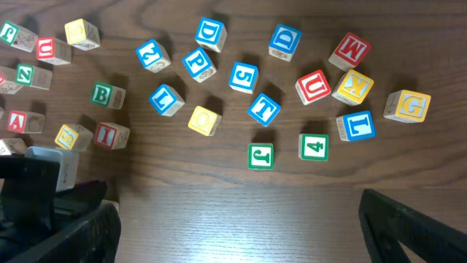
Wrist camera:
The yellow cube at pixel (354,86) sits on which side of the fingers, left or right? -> Right.
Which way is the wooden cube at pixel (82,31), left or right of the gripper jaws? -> Left.
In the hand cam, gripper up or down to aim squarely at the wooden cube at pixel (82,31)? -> Up.
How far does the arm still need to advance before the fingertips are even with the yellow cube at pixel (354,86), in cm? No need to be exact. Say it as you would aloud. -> Twenty centimetres.
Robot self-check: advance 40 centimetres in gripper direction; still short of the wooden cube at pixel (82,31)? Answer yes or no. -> No.
